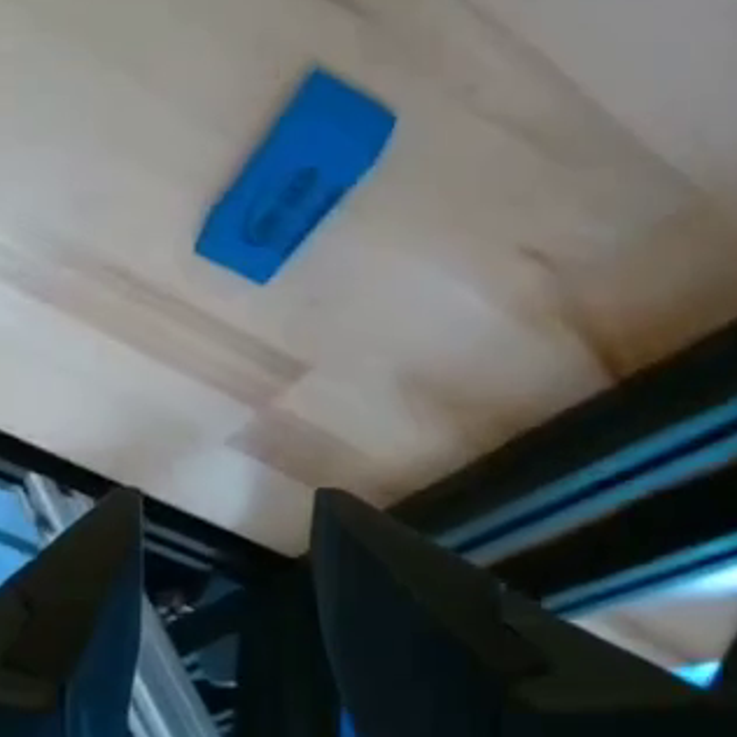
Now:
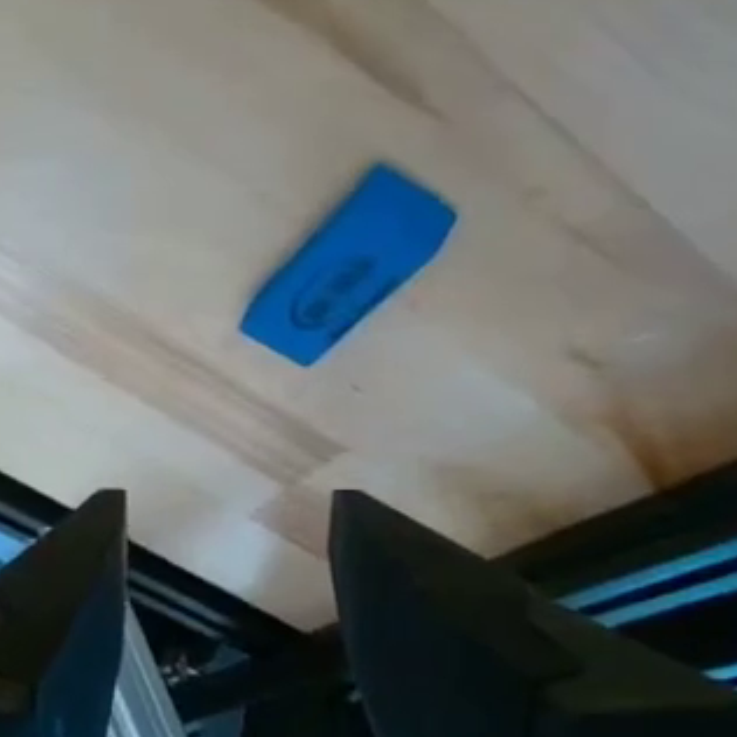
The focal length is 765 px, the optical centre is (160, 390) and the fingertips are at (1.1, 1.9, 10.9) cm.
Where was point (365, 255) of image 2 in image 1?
[308, 165]
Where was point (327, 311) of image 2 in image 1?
[277, 226]
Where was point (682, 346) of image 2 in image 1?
[628, 237]
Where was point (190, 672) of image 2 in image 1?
[185, 610]
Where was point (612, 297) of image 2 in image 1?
[556, 191]
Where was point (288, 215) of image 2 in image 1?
[231, 134]
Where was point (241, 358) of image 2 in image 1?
[200, 283]
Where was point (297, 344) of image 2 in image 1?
[251, 262]
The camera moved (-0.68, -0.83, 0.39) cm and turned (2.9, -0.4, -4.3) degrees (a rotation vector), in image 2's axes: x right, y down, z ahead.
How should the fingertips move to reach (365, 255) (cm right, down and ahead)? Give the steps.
In image 1: (308, 165)
Lens distortion: small
Without the rotation = (308, 165) rotated by (-2.9, 0.4, 4.3) degrees = (326, 218)
Shift in x = 326 - 365 = -39 px
Pixels from centre = 326 - 160 = 166 px
Depth = (focal length · move right - pixels from centre · move ahead) / shift = (765 · (-0.68) - 166 · 0.39) / (-39) = (-520.2 - 64.74) / (-39) = -584.94 / (-39) = 15.0 cm
Right of the camera = (x - centre x) · depth / focal length = (365 - 160) · 15.0 / 765 = 4.0 cm
Down from the camera = (y - centre y) · depth / focal length = (255 - 390) · 15.0 / 765 = -2.6 cm
Offset = (right, down, depth) - fingertips = (4.0, -2.6, 15.0) - (1.1, 1.9, 10.9) = (2.9, -4.5, 4.1) cm
If I closed now, would that point be between the fingertips? no
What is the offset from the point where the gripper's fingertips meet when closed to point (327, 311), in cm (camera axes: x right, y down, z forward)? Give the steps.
In image 1: (277, 226)
Lens distortion: small
Without the rotation = (277, 226) rotated by (-2.9, 0.4, 4.3) degrees = (292, 275)
Shift in y = 275 - 311 = -36 px
Pixels from centre = 275 - 390 = -115 px
Depth = (focal length · move down - pixels from centre · move ahead) / shift = (765 · (-0.83) - (-115) · 0.39) / (-36) = (-634.95 - (-44.85)) / (-36) = -590.1 / (-36) = 16.4 cm
Right of the camera = (x - centre x) · depth / focal length = (327 - 160) · 16.4 / 765 = 3.6 cm
Down from the camera = (y - centre y) · depth / focal length = (311 - 390) · 16.4 / 765 = -1.7 cm
Offset = (right, down, depth) - fingertips = (3.6, -1.7, 16.4) - (1.1, 1.9, 10.9) = (2.5, -3.6, 5.5) cm
If I closed now, would that point be between the fingertips? no
